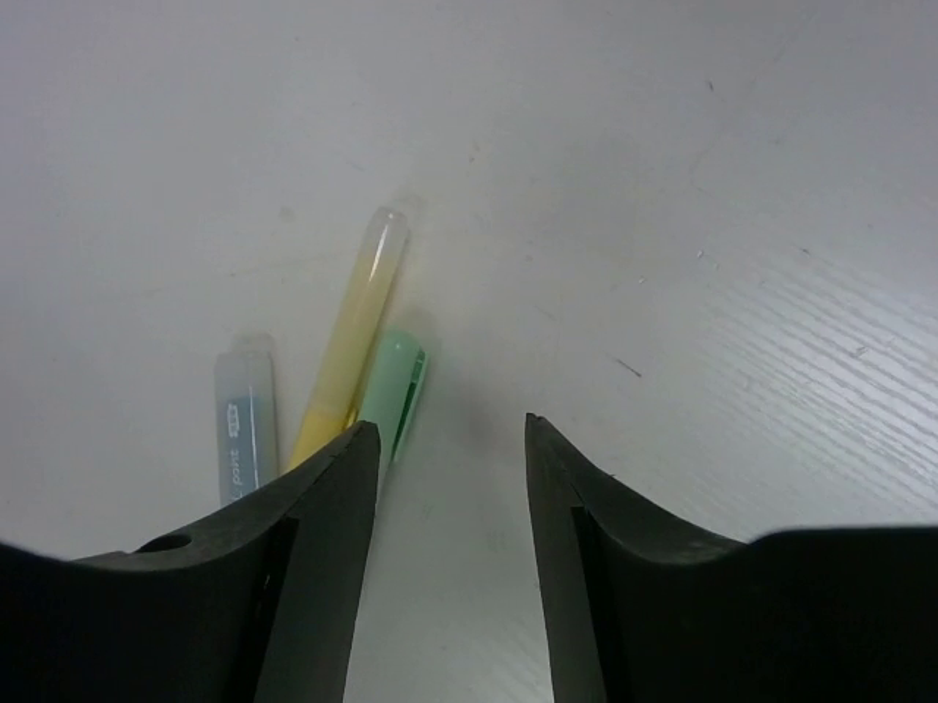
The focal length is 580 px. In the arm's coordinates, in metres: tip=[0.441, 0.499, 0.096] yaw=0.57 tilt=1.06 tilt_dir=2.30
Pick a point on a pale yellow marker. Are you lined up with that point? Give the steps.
Pale yellow marker: at (386, 235)
Where the gripper would land if lowered straight down: (503, 436)
Gap right in the image: about -0.044 m
Gap up in the image: about 0.077 m
Image right, in the arm's axes = (cos(yaw), sin(yaw)) = (cos(0.57), sin(0.57)) = (0.842, 0.540)
Image up, in the arm's axes = (-sin(yaw), cos(yaw)) = (-0.540, 0.842)
Move = gap right * image right + gap up * image up = -0.044 * (0.842, 0.540) + 0.077 * (-0.540, 0.842) = (-0.079, 0.041) m
Target = tip + move = (0.441, 0.499) + (-0.079, 0.041) = (0.362, 0.540) m
Distance to move = sqrt((-0.079)^2 + 0.041^2) = 0.089 m
Lined up (within 0.02 m)? 0.089 >= 0.02, so no
